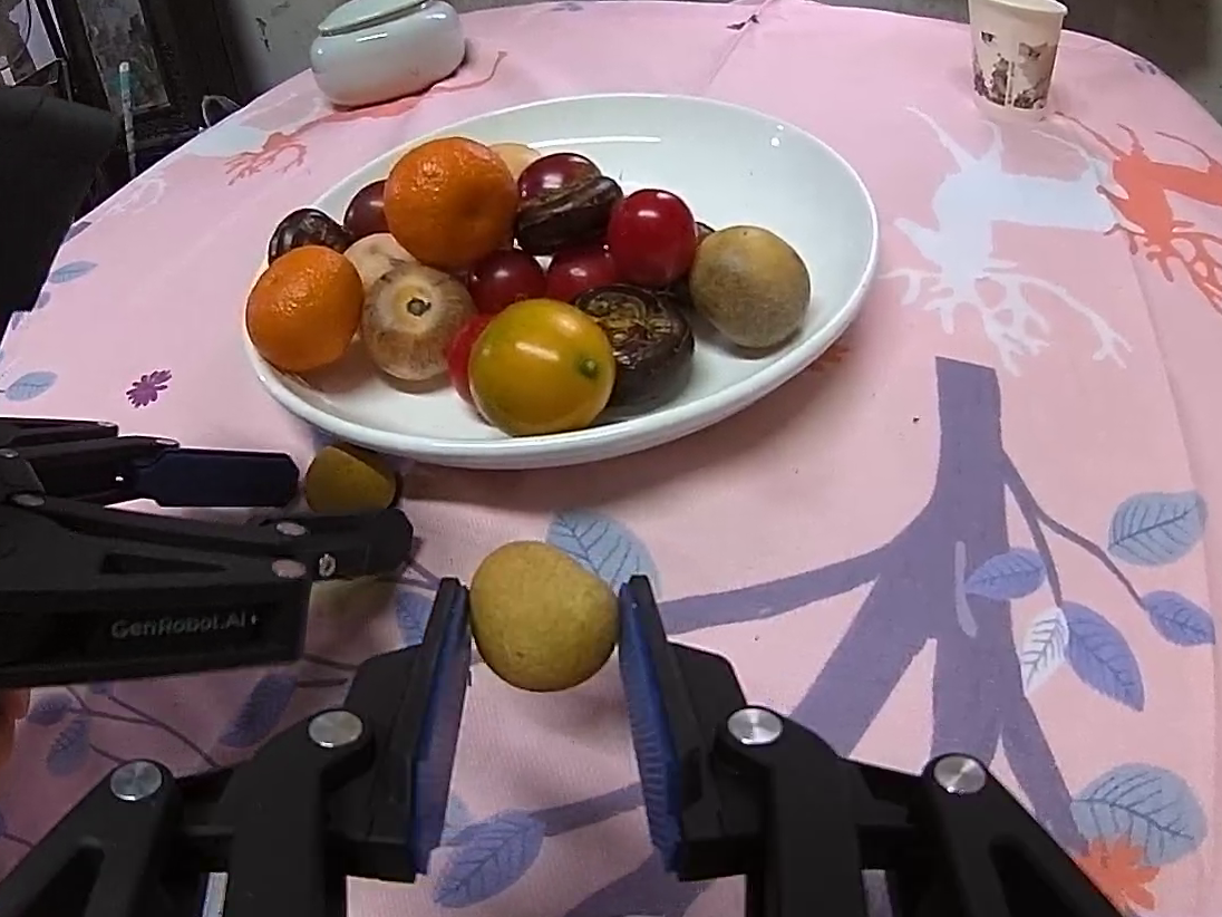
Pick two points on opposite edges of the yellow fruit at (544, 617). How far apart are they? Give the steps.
True size ≈ 2.7 cm
Opposite edges: (544, 542), (544, 692)
Size in the image = 692 - 542 = 150 px
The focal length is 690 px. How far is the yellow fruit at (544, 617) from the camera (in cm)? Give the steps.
Depth = focal length · true size / size in the image = 690 · 2.7 / 150 = 12.4 cm
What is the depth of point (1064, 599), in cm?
14.4
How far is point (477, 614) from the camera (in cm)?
11.9
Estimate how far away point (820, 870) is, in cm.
5.3
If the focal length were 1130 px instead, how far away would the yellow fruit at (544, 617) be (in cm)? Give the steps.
Depth = focal length · true size / size in the image = 1130 · 2.7 / 150 = 20.3 cm
